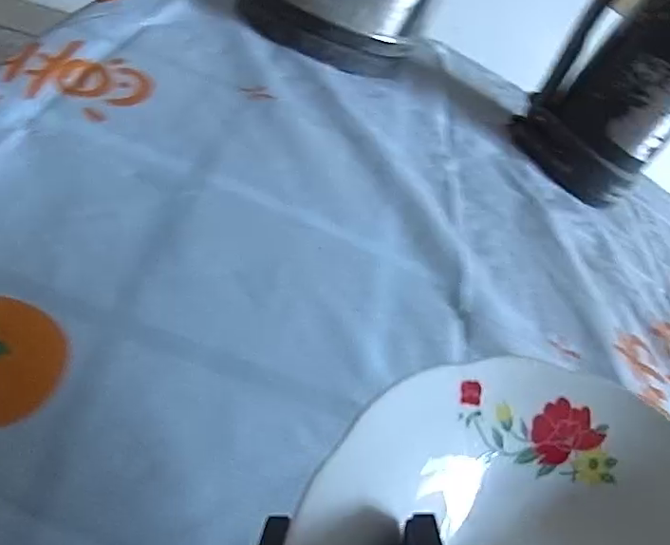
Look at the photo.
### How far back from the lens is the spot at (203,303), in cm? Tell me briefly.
Seen from the camera, the spot at (203,303) lies at a depth of 22.9 centimeters.

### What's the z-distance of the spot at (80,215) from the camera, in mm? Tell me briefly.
The distance between the lens and the spot at (80,215) is 232 millimeters.

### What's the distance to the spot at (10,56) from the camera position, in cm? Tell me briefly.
The depth of the spot at (10,56) is 29.3 centimeters.

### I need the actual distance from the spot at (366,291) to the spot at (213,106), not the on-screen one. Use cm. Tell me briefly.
The distance from the spot at (366,291) to the spot at (213,106) is 15.1 centimeters.

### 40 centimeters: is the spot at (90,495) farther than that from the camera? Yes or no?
No.

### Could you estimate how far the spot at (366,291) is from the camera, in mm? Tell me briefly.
The spot at (366,291) is at a depth of 277 millimeters.

